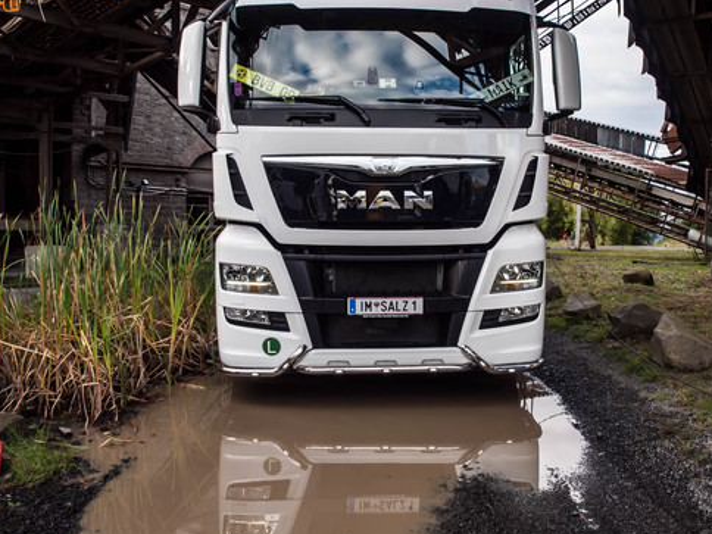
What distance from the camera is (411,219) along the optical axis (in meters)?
4.11

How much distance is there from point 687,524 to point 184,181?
16027 millimetres

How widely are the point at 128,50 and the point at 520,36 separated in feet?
26.5

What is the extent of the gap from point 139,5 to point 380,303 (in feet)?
23.5

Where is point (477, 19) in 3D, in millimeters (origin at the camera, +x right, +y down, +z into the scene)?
(858, -1742, 4456)

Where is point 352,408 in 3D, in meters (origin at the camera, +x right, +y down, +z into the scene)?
(-0.02, 0.97, 4.38)

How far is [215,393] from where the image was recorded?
4.81 metres

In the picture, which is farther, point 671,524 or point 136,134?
point 136,134

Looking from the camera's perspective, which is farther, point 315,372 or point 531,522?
point 315,372

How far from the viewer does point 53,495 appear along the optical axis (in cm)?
307

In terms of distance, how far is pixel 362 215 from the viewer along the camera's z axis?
4.09m

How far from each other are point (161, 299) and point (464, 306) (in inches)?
98.4

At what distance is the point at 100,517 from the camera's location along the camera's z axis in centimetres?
286

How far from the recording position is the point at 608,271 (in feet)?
43.2

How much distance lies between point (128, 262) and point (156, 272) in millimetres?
329

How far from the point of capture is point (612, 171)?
2009 cm

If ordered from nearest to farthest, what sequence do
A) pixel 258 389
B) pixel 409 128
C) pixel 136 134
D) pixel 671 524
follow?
pixel 671 524, pixel 409 128, pixel 258 389, pixel 136 134

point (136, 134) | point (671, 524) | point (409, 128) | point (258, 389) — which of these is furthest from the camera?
point (136, 134)

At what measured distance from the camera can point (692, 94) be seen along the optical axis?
9558mm

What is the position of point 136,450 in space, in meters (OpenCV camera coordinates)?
(-1.25, 1.05, 3.68)

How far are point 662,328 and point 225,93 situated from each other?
3.89m

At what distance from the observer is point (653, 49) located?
871 cm
